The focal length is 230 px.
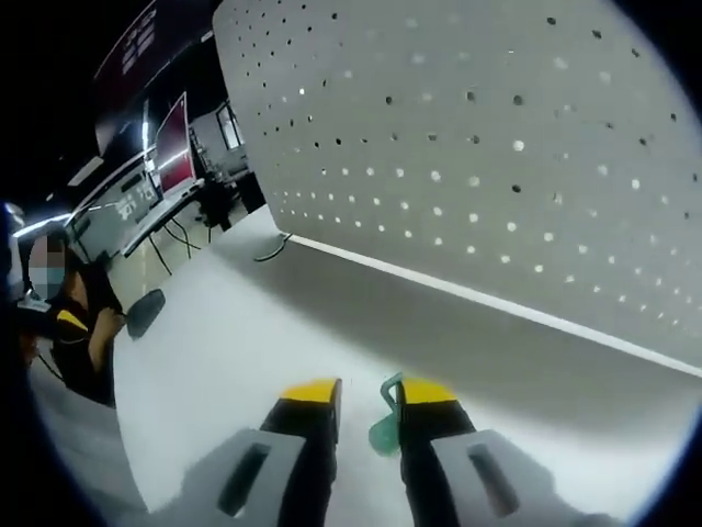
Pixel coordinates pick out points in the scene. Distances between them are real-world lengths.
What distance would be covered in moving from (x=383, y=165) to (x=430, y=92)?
0.209ft

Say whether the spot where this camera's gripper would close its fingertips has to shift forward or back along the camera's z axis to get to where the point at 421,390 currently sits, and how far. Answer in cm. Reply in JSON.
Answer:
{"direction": "back", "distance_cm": 3.6}

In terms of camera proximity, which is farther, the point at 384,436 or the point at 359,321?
the point at 359,321

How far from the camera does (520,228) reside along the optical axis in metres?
0.12

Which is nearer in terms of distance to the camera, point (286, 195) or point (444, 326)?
point (444, 326)

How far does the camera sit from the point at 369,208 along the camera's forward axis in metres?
0.19

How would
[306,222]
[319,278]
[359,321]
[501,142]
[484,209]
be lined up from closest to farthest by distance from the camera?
[501,142] → [484,209] → [359,321] → [319,278] → [306,222]

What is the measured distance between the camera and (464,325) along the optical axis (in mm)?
163

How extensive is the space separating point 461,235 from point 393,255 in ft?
0.23

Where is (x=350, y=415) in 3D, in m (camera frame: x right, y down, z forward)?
(-0.009, 0.094, 0.129)

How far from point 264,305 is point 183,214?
4276mm

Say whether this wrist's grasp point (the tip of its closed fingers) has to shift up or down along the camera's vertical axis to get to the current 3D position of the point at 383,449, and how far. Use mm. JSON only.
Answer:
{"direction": "down", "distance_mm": 51}

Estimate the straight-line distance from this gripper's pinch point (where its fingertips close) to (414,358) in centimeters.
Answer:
3.5

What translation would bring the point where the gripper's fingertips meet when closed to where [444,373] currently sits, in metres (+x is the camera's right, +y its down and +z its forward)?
(0.042, 0.014, 0.011)

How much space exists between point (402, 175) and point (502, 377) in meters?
0.15

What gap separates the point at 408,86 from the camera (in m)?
0.10

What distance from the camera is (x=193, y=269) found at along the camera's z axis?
12.98 inches

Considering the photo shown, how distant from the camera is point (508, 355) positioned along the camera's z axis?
134mm

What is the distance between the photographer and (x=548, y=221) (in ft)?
0.33

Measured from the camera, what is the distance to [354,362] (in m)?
0.16

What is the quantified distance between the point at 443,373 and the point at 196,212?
15.036ft

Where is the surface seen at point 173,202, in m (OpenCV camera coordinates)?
(-0.429, -0.151, 0.375)

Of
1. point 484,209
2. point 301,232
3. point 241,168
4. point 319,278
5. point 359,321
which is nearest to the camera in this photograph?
point 484,209

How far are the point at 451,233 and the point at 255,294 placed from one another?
8.31 inches

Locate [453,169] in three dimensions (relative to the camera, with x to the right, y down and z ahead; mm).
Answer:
(53, -60, 123)

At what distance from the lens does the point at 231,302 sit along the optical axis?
0.24 meters

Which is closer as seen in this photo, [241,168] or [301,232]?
[301,232]
